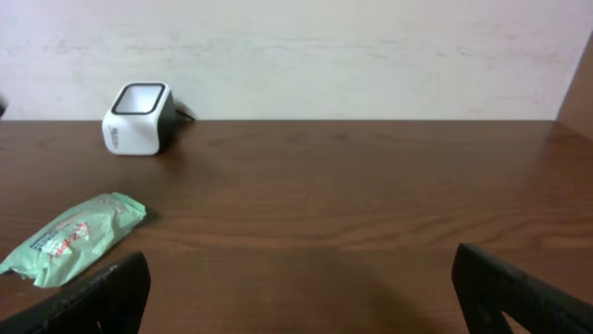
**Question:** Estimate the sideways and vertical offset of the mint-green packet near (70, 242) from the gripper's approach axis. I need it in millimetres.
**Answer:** 213 millimeters left; 113 millimeters down

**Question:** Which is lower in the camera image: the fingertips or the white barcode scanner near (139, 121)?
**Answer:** the fingertips

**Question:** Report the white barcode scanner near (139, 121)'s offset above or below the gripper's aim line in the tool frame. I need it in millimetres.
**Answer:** 57 millimeters down

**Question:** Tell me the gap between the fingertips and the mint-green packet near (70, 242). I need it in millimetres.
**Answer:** 287 millimeters

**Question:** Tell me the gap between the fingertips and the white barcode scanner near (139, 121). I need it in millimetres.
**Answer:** 447 millimeters

